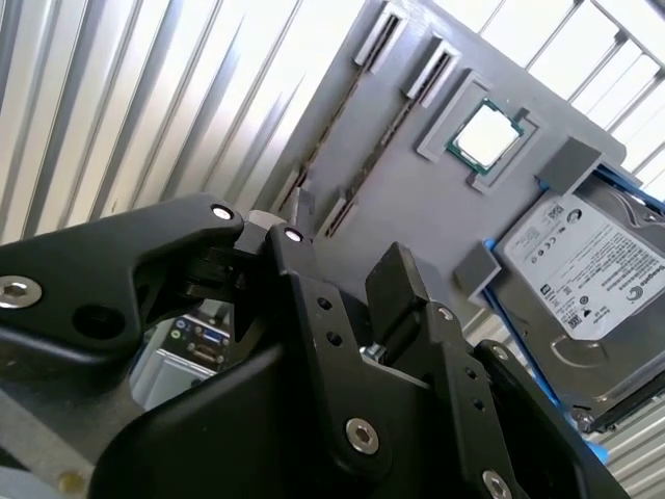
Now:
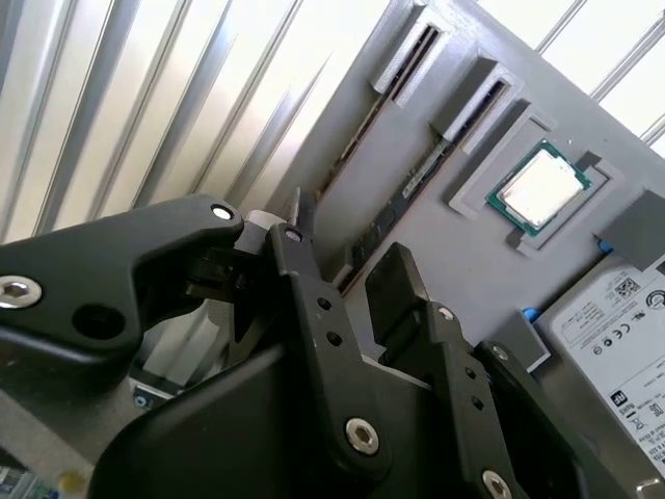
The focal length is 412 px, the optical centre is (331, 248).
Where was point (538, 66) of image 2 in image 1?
[476, 41]
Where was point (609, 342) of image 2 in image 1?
[541, 252]
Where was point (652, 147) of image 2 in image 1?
[572, 104]
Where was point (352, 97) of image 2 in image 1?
[341, 69]
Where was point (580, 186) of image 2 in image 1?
[516, 134]
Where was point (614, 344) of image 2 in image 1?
[545, 253]
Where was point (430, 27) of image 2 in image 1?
[392, 15]
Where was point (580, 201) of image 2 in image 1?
[518, 146]
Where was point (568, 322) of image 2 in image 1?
[516, 245]
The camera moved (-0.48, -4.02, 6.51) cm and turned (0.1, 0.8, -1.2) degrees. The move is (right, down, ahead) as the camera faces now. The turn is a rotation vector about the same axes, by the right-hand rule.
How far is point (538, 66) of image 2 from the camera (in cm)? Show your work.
In image 1: (476, 41)
Lens distortion: small
Without the rotation = (476, 41) rotated by (-0.1, -0.8, 1.2) degrees = (474, 46)
Parallax in x = 474 - 538 = -64 px
Pixels from centre = 474 - 331 = 143 px
Depth = (focal length × move right - pixels from centre × move ahead) / parallax = (412 × (-0.48) - 143 × 6.51) / (-64) = (-197.76 - 930.93) / (-64) = -1128.69 / (-64) = 17.6 cm
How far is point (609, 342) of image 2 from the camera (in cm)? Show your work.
In image 1: (541, 252)
Lens distortion: small
Without the rotation = (541, 252) rotated by (-0.1, -0.8, 1.2) degrees = (534, 257)
Parallax in y = 257 - 342 = -85 px
Pixels from centre = 257 - 248 = 9 px
Depth = (focal length × move down - pixels from centre × move ahead) / parallax = (412 × (-4.02) - 9 × 6.51) / (-85) = (-1656.24 - 58.59) / (-85) = -1714.83 / (-85) = 20.2 cm
